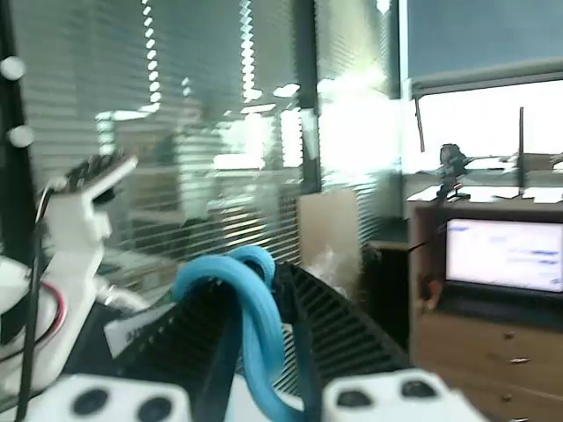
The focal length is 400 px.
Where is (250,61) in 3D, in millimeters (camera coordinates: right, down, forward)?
(-116, -441, 1166)

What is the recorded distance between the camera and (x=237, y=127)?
113.1 centimetres

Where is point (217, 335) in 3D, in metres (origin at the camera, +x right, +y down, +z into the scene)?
(-0.017, 0.030, 0.096)

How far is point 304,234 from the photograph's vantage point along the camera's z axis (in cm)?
140.5

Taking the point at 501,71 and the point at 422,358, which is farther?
the point at 501,71

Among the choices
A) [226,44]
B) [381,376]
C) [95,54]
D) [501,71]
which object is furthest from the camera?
[501,71]

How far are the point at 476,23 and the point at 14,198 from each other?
2249 mm

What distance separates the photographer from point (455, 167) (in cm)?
124.9

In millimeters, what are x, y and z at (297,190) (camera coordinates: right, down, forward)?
(28, -73, 1368)

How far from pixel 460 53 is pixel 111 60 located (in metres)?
1.928

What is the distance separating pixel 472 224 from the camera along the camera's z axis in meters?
1.398

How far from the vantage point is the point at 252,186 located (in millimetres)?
1187

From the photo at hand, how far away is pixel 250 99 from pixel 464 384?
113.9 centimetres

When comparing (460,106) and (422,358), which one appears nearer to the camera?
(422,358)

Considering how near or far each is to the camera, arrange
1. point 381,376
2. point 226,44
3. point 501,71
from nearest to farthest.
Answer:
1. point 381,376
2. point 226,44
3. point 501,71

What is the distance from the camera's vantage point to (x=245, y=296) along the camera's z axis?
0.108 metres

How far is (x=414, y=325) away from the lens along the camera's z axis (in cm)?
135.8

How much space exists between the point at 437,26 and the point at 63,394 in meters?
2.491

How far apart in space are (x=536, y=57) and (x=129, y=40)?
6.542 feet

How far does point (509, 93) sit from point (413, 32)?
615 mm

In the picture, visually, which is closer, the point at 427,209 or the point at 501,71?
the point at 427,209

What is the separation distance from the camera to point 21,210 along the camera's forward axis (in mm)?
657

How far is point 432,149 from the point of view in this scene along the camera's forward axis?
7.667 feet
